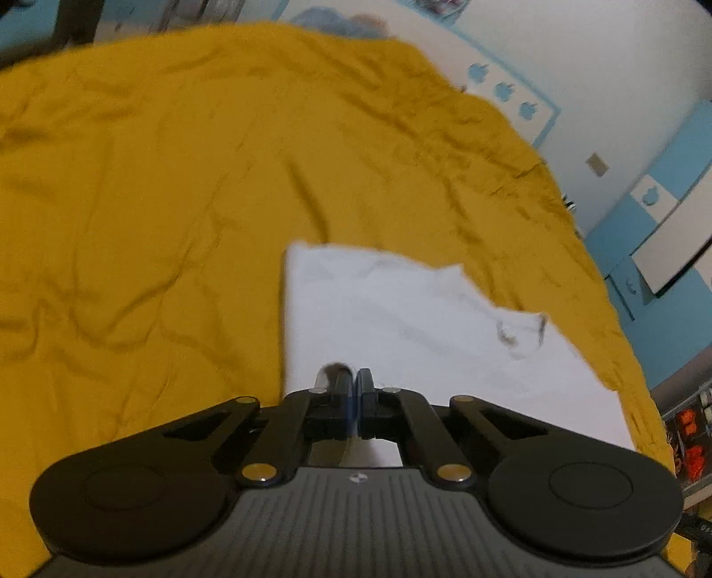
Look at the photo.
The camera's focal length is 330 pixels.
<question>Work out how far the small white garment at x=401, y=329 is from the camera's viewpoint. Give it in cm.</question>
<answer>26.6</answer>
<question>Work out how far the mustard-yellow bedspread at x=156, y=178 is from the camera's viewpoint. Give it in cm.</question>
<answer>24.5</answer>
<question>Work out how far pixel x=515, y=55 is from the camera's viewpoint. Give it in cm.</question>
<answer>118.9</answer>
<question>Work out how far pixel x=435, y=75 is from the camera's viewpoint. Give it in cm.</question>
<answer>103.7</answer>
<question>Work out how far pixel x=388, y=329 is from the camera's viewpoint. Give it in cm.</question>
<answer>26.0</answer>
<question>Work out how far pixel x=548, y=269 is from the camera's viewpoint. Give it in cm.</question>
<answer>58.4</answer>
